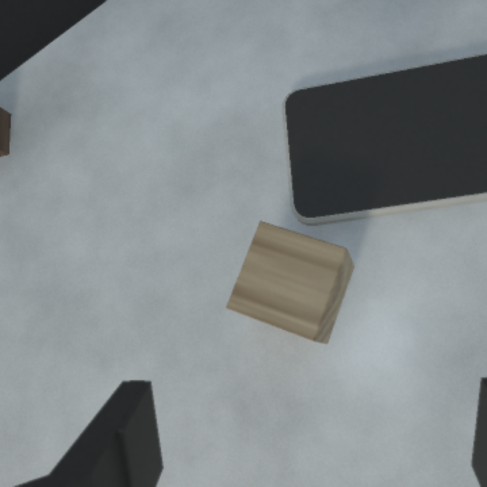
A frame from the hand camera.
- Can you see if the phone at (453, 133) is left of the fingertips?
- No
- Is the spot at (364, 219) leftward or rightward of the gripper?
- Right
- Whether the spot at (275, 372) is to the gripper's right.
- No
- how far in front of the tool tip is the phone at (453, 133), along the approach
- 13.5 centimetres
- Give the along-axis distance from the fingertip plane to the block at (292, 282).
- 8.3 centimetres
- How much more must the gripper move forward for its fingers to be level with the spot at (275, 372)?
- 9.8 centimetres
